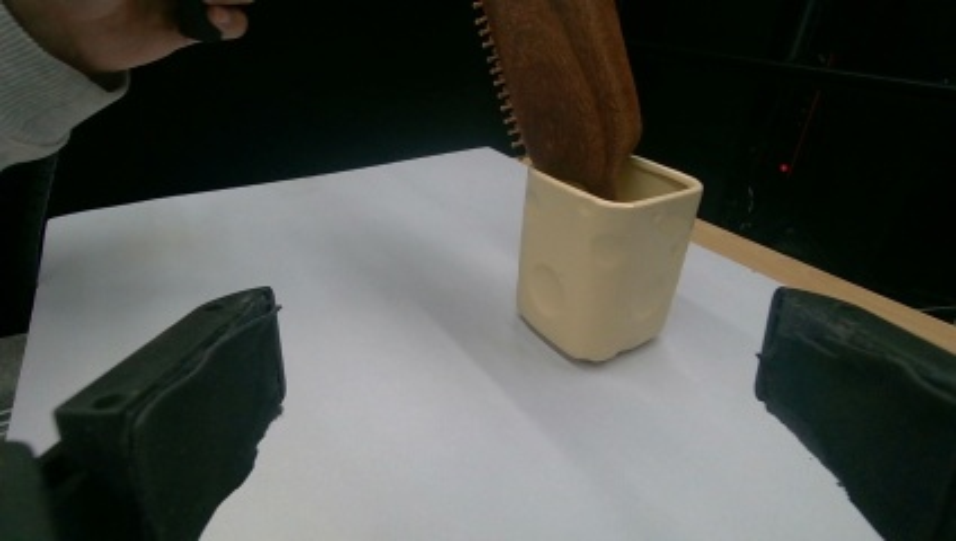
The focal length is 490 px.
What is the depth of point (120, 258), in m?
0.393
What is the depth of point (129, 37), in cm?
31.1
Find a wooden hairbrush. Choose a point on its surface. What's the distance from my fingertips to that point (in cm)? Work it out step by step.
Where the fingertips would meet: at (515, 298), depth ≈ 11.2 cm
Wooden hairbrush: at (560, 61), depth ≈ 25.7 cm
Ahead = object depth - fingertip depth = 25.7 - 11.2 = 14.5 cm
Right of the fingertips ≈ 3.5 cm
Down from the fingertips ≈ -11.6 cm
Straight-line distance = √(ahead² + right² + down²) = √(14.5² + 3.5² + (-11.6)²) = 18.9 cm
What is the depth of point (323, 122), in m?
0.781
